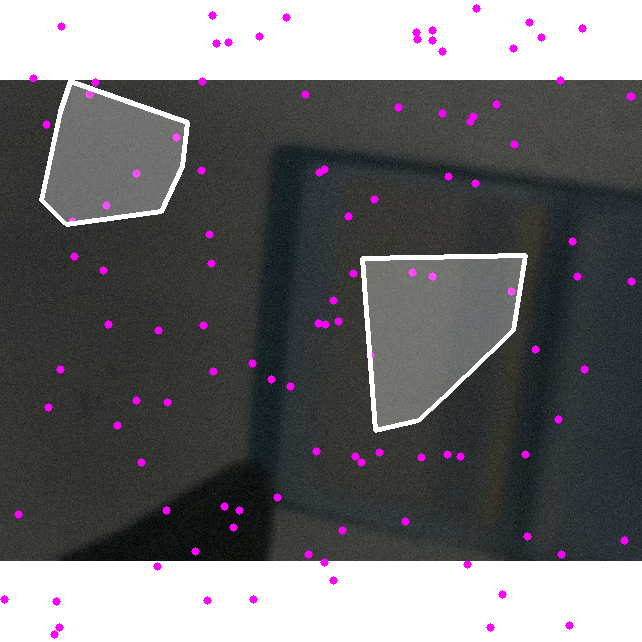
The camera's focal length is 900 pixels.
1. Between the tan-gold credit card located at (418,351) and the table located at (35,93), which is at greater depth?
table
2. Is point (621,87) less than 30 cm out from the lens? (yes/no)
yes
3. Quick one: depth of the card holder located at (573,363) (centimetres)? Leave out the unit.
22
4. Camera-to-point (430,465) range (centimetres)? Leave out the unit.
24
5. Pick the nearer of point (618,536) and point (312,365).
point (618,536)
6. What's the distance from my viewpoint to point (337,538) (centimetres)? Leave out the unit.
27
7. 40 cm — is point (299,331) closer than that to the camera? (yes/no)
yes
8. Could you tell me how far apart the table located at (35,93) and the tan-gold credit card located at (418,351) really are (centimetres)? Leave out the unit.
14
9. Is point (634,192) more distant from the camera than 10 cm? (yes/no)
yes
